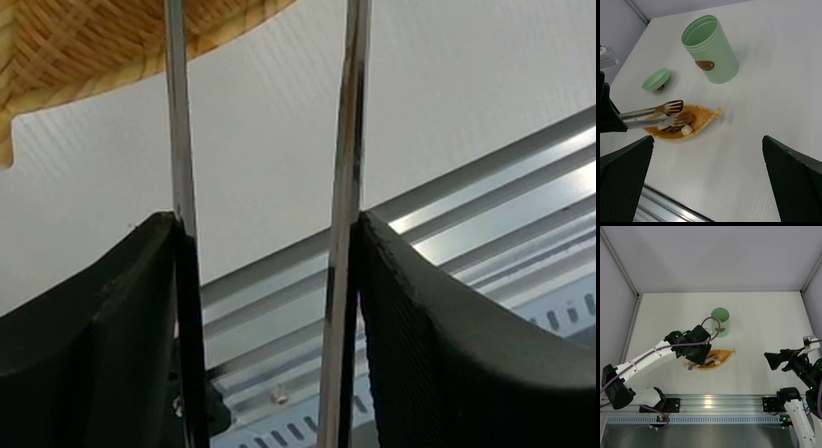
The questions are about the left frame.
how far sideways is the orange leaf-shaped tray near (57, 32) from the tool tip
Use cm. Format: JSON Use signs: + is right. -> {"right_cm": -7.6}
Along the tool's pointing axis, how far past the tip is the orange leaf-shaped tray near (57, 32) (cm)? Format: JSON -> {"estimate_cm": 10.4}
